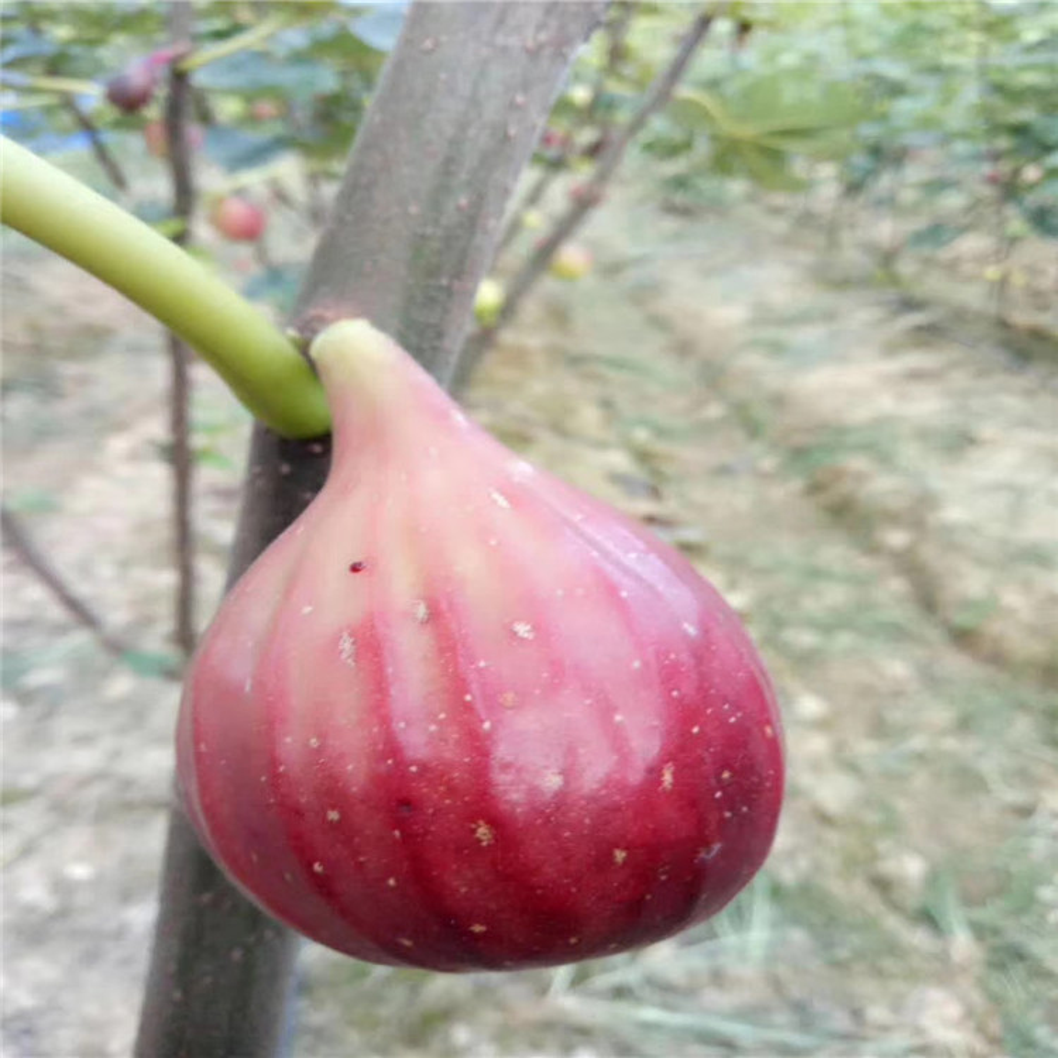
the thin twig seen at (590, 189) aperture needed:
0.012 m
